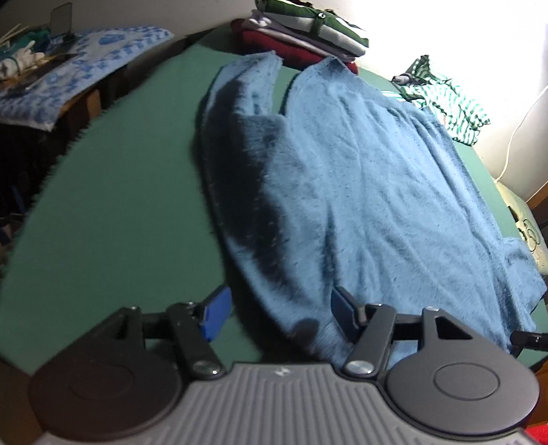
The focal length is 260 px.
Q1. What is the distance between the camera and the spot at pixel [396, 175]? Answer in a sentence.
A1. In camera coordinates, the spot at pixel [396, 175] has a depth of 308 mm.

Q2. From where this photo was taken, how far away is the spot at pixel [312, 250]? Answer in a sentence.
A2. The camera sees the spot at pixel [312, 250] at a depth of 191 mm.

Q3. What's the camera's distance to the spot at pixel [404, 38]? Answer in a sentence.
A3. Measured from the camera, the spot at pixel [404, 38] is 536 mm away.

